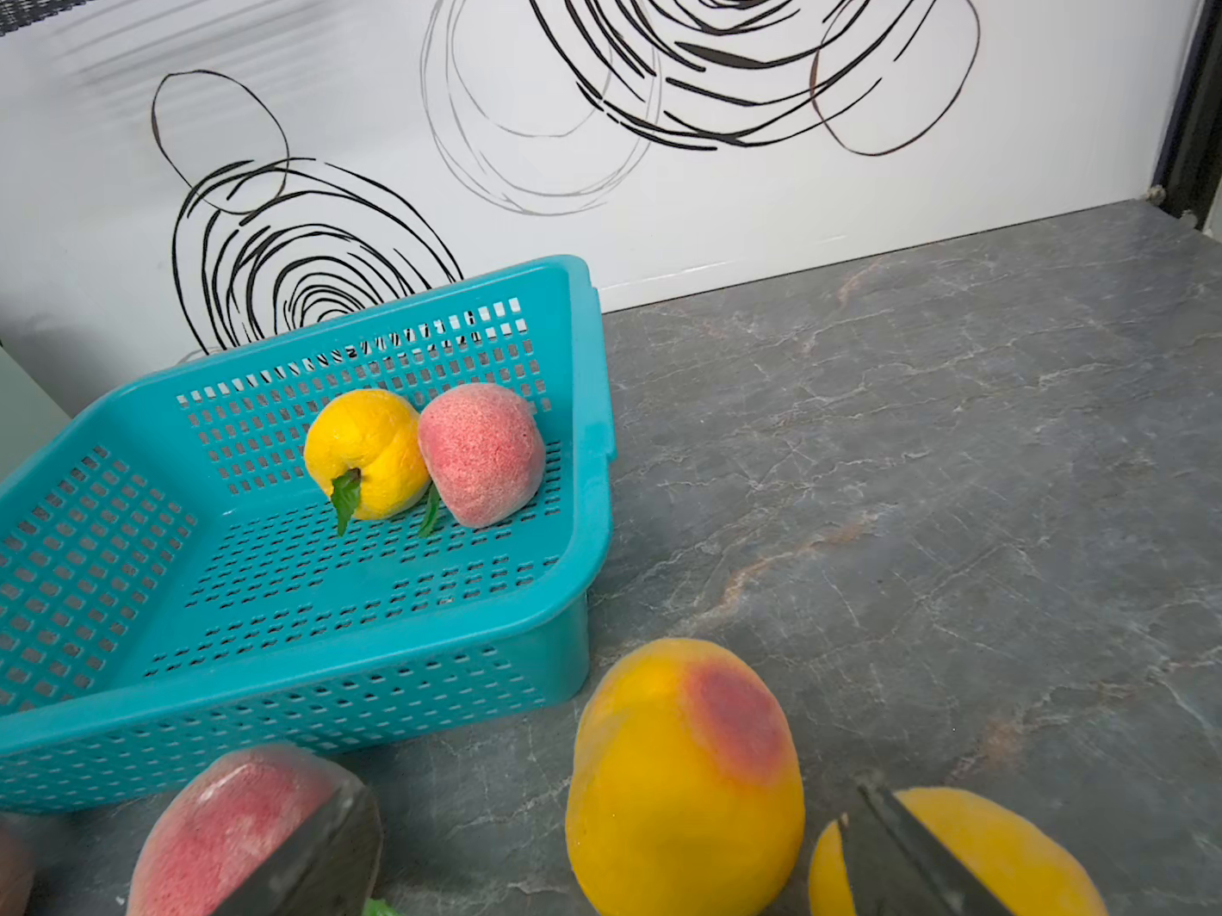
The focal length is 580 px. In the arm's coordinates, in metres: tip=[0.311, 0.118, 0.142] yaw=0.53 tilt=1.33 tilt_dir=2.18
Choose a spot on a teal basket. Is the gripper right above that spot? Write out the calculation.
Teal basket: pixel (149, 617)
Spot straight below the gripper: (716, 889)
Offset right in the picture ≈ -0.349 m
Offset up in the picture ≈ 0.157 m
Picture right, in the arm's axes = (cos(yaw), sin(yaw)) = (cos(0.53), sin(0.53)) = (0.863, 0.506)
Picture up, in the arm's axes = (-sin(yaw), cos(yaw)) = (-0.506, 0.863)
Move = offset right × picture right + offset up × picture up = -0.349 × (0.863, 0.506) + 0.157 × (-0.506, 0.863) = (-0.381, -0.041) m
Target = tip + move = (0.311, 0.118) + (-0.381, -0.041) = (-0.070, 0.077) m
Length of the move = √((-0.381)² + (-0.041)²) = 0.383 m
Lined up (within 0.02 m)? 0.383 ≥ 0.02, so no
